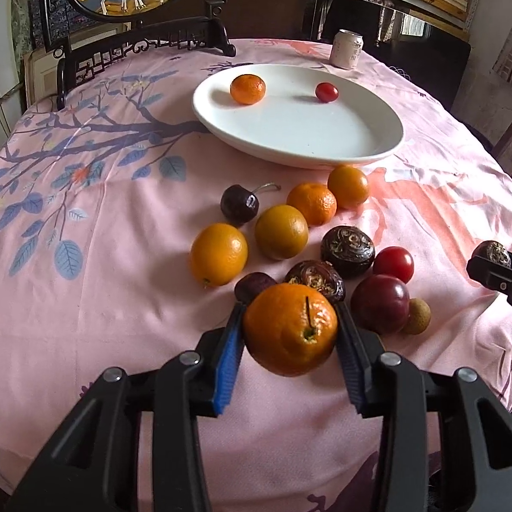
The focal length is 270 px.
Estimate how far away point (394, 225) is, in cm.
22.9
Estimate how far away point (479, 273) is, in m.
0.161
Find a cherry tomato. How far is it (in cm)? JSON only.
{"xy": [327, 92], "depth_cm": 32.7}
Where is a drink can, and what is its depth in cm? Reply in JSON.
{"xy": [346, 49], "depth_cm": 45.8}
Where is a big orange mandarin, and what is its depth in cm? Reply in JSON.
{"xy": [291, 328], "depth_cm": 9.5}
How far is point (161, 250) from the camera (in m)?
0.178
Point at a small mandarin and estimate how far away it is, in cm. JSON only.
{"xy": [248, 88], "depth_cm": 28.7}
